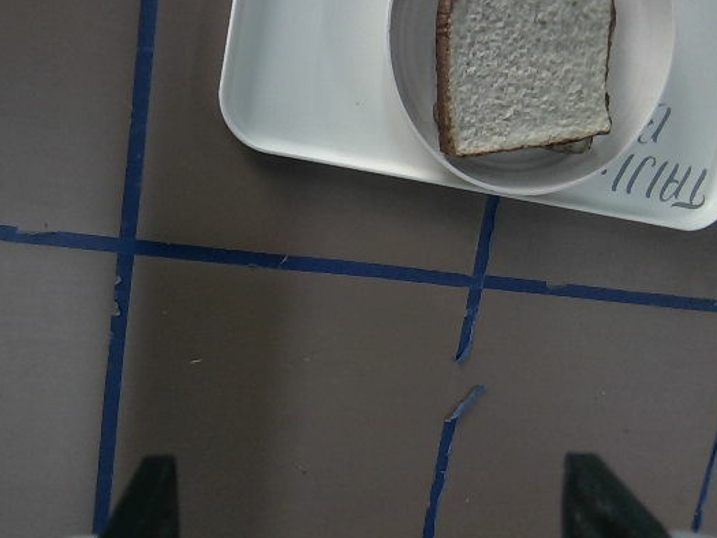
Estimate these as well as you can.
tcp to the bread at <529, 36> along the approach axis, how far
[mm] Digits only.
245
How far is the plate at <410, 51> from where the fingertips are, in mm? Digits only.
310
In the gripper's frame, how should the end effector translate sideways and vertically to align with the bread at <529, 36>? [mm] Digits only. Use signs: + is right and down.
(+116, -158)
